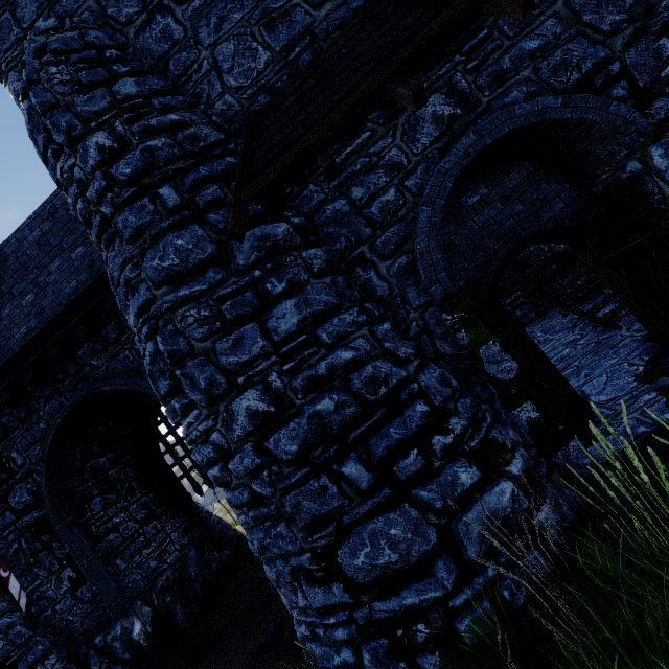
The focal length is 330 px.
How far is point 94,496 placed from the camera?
1023cm

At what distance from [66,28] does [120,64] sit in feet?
4.05

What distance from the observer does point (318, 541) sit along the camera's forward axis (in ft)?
11.9

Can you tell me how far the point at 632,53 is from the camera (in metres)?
4.19

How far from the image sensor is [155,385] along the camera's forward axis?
4.43 meters

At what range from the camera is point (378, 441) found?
12.1 ft

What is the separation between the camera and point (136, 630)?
8703 millimetres

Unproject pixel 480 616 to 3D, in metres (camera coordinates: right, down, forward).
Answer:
(1.42, 2.74, 3.25)

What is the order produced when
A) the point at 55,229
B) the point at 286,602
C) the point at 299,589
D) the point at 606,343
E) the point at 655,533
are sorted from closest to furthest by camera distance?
the point at 655,533, the point at 299,589, the point at 286,602, the point at 606,343, the point at 55,229

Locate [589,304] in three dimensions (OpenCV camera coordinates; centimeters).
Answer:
(731, -86, 960)

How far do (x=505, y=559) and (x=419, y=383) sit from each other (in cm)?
198

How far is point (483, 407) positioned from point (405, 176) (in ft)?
10.7

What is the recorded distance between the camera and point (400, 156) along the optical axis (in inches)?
181

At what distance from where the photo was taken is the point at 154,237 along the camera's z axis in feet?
14.1

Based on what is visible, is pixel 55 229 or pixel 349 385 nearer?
pixel 349 385

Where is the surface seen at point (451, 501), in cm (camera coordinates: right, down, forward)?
(123, 176, 353)

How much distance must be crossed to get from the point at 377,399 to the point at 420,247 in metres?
2.13

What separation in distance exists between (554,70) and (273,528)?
6728mm

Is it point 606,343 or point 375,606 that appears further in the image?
point 606,343

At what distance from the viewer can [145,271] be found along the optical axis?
4.24 meters

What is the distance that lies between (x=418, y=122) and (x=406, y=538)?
5.13 meters

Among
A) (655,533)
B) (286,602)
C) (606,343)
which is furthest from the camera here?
(606,343)

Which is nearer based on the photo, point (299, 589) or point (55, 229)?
point (299, 589)
